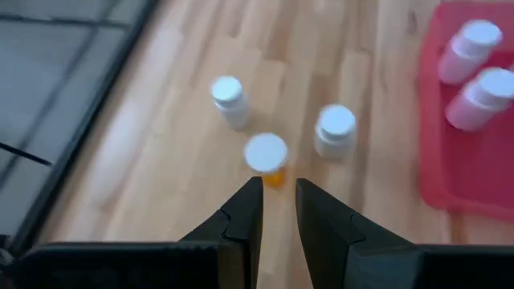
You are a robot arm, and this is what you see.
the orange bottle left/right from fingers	left: 2 millimeters
